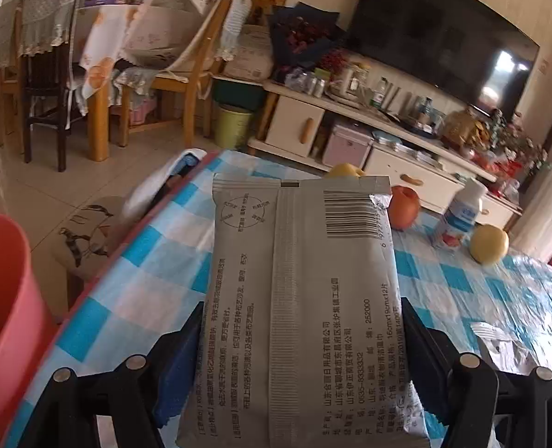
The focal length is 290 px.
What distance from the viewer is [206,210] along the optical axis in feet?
1.215

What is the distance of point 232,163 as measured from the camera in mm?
498

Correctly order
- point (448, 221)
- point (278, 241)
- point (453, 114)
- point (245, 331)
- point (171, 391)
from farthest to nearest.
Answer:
1. point (453, 114)
2. point (448, 221)
3. point (278, 241)
4. point (245, 331)
5. point (171, 391)

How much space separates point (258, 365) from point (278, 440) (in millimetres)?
28

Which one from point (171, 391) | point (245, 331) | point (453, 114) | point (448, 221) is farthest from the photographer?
point (453, 114)

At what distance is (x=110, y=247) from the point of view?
34.9cm

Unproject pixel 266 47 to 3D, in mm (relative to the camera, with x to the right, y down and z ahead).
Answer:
(-75, -991, 1381)

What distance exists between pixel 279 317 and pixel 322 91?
1.450 meters

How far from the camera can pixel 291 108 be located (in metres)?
1.400

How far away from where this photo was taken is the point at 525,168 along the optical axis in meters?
1.333

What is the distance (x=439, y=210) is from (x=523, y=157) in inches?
30.31

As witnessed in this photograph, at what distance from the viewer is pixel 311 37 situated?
1.260 metres

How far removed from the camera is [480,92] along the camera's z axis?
130.3 centimetres

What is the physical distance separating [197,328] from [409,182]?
158.7 centimetres

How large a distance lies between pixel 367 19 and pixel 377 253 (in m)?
1.702

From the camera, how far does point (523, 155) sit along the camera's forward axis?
1308mm

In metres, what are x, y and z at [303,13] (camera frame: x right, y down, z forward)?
(0.122, -1.204, 1.289)

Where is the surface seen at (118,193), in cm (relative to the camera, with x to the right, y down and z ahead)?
(-68.2, -13.4, 108.5)

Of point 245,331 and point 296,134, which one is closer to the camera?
point 245,331

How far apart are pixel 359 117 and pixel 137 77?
1.164 meters

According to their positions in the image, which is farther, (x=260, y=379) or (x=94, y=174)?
(x=94, y=174)

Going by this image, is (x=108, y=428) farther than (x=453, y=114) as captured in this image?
No

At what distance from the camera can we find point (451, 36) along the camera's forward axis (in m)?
1.169
